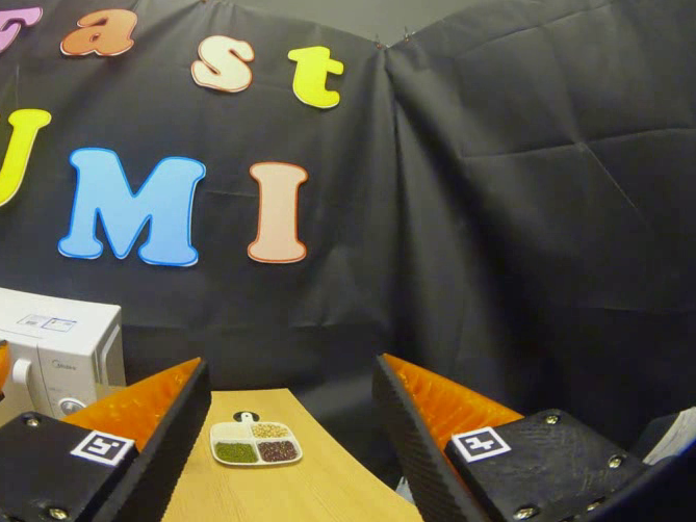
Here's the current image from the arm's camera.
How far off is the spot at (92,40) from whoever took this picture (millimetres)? roughly 534 millimetres
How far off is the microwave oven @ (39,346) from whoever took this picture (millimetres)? roughly 284 millimetres
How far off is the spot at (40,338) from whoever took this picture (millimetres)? roughly 306 millimetres
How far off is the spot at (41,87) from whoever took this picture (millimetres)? roughly 476 millimetres
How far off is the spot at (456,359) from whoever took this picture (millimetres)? roughly 809 millimetres
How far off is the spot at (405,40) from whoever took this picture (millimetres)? roughly 962 millimetres
